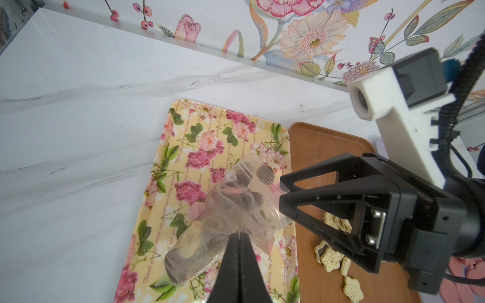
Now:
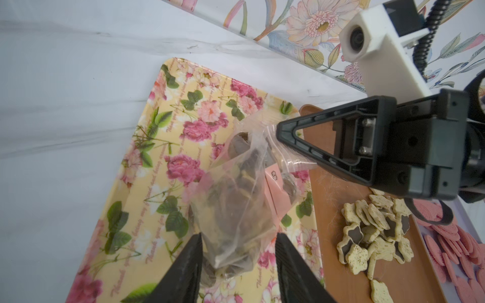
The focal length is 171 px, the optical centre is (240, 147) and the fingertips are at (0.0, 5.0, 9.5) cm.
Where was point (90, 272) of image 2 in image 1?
[130, 267]
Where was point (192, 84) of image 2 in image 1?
[194, 118]
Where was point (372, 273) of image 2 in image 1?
[346, 271]
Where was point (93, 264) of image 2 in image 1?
[131, 263]
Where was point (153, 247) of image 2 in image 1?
[168, 251]
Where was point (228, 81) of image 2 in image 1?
[223, 112]
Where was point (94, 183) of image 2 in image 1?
[127, 207]
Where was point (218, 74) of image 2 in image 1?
[215, 107]
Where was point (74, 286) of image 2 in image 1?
[121, 276]
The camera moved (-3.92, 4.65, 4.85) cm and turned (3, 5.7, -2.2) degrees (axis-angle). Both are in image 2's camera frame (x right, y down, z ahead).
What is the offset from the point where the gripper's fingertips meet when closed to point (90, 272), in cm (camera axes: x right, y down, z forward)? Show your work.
Match in image 1: (130, 267)
Lens distortion: small, but non-square pixels can throw off triangulation
Depth by eye ≈ 11.8 cm
Right of the camera ≈ -10.4 cm
Down from the camera ≈ 8.1 cm
Offset = (right, down, depth) − fingertips = (-10.4, 8.1, 11.8) − (0.0, 5.0, 9.5) = (-10.4, 3.1, 2.3) cm
Is that point where the fingertips would close? no
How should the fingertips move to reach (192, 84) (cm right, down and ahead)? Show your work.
Match in image 1: (194, 118)
Lens distortion: small
With the camera's turn undone = (194, 118) rotated by (-3, -5.7, 2.2) degrees = (177, 124)
Disparity in y = 124 − 84 = 40 px
Pixels from centre = 124 − 147 = -23 px
Depth = (focal length × move down − pixels from centre × move ahead) ÷ disparity = (171 × 4.65 − (-23) × 4.85) ÷ 40 = (795.15 − (-111.55)) ÷ 40 = 906.7 ÷ 40 = 22.7 cm
Right of the camera ≈ -6.4 cm
Down from the camera ≈ -7.9 cm
Offset = (right, down, depth) − fingertips = (-6.4, -7.9, 22.7) − (0.0, 5.0, 9.5) = (-6.4, -12.9, 13.2) cm
Is that point where the fingertips would close? no
